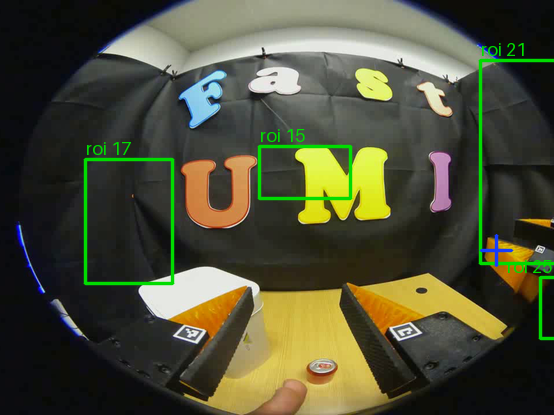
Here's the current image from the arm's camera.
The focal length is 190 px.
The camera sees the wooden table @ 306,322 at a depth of 464 mm.
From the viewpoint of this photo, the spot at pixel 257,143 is 622 mm away.
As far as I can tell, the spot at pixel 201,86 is 660 mm from the camera.
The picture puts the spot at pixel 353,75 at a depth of 588 mm.
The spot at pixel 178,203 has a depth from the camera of 641 mm.
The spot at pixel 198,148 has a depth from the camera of 646 mm.
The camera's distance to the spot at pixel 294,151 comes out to 604 mm.
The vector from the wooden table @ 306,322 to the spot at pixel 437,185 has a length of 768 mm.
